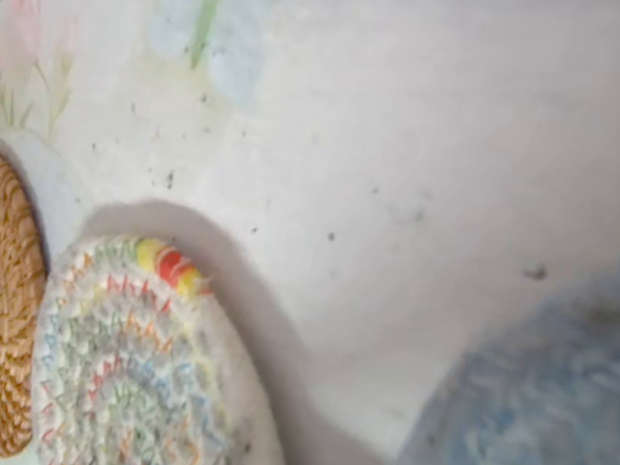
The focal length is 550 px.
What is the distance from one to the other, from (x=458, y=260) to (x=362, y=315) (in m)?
0.018

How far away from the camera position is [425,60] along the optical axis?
0.081 m

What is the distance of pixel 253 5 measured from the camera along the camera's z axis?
0.102 meters

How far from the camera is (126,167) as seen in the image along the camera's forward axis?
5.20 inches

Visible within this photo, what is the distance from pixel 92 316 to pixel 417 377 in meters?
0.088

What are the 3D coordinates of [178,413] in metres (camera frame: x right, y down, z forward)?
(-0.028, 0.036, 0.113)

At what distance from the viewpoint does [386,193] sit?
0.086 meters

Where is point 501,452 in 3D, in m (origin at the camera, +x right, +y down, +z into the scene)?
(0.023, 0.026, 0.071)

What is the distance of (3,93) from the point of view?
18.2 cm

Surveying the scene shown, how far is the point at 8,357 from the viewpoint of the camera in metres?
0.173

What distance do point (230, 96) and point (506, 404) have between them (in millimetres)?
70

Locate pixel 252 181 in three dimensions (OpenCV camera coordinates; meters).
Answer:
(-0.012, -0.009, 0.104)

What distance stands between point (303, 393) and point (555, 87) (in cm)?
5.9

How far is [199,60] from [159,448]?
0.078 m

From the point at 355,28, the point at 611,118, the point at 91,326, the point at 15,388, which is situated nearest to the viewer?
the point at 611,118

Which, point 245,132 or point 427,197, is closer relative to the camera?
point 427,197

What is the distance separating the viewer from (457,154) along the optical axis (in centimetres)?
7.8

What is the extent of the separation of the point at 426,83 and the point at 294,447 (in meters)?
0.061

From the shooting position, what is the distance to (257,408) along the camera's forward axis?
9.7cm

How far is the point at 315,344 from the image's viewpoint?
9.6cm

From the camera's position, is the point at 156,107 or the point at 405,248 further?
the point at 156,107

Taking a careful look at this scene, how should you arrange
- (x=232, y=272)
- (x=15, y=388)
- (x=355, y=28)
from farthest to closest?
(x=15, y=388)
(x=232, y=272)
(x=355, y=28)

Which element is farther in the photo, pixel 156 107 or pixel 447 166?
pixel 156 107
